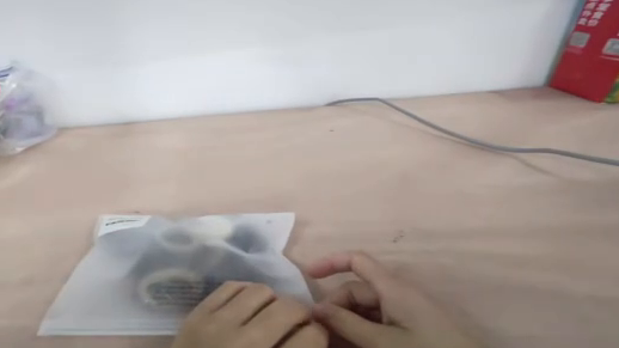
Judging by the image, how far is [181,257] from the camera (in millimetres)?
309

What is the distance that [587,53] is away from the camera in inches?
24.56

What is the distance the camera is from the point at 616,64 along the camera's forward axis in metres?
0.612

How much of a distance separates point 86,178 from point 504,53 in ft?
2.283

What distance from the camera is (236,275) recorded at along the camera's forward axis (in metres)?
0.309

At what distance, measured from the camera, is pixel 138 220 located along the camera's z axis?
0.348 m

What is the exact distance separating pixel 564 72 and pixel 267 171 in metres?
0.531

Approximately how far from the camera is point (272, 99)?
0.628m

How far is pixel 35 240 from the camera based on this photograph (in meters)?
0.353

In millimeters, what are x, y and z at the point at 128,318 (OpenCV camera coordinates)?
(-130, 134, 283)

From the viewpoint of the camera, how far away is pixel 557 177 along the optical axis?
0.500 meters

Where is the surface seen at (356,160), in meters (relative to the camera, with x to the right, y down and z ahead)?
(0.052, -0.026, 0.499)

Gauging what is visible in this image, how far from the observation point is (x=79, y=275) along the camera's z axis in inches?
11.73

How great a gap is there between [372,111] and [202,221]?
379 millimetres

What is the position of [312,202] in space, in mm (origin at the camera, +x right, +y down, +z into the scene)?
(-1, 35, 427)
